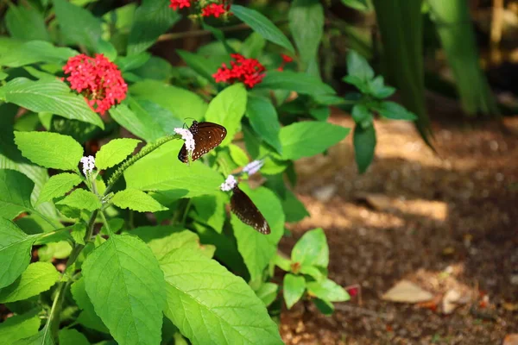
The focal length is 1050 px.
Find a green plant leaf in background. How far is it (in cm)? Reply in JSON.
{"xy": [255, 240], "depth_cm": 108.1}
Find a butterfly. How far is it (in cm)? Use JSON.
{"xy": [248, 211], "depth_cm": 103.4}
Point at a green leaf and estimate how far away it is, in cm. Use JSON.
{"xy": [172, 174], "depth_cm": 99.0}
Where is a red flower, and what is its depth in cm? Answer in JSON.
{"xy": [96, 81], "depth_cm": 106.2}
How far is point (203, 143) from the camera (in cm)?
89.2
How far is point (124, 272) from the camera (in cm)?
90.1
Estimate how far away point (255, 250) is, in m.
1.08
